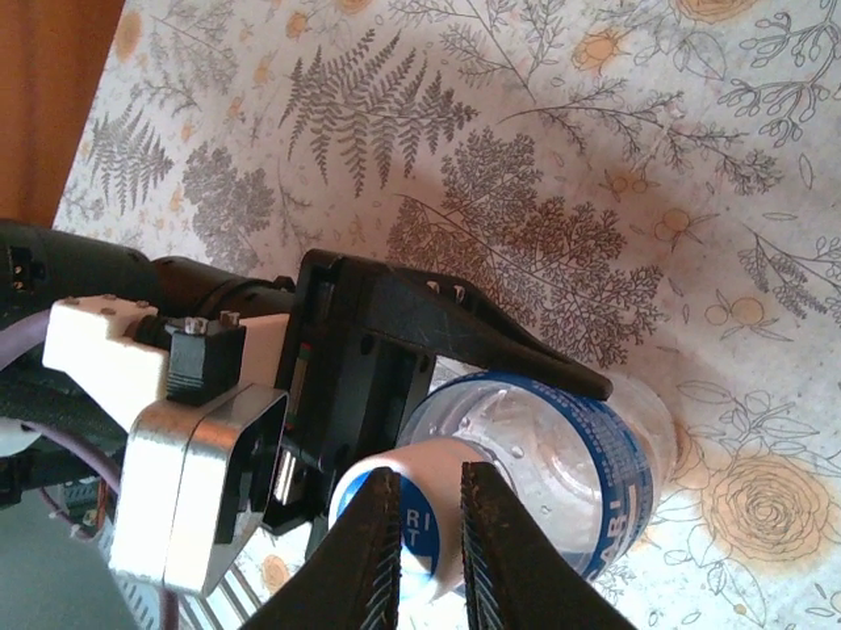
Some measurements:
To slide the blue label at (422, 538) horizontally in the image until it touches the white bottle at (585, 462), which way does the blue label at (422, 538) move, left or right? right
For someone looking through this camera's viewfinder, is the white bottle at (585, 462) on their right or left? right
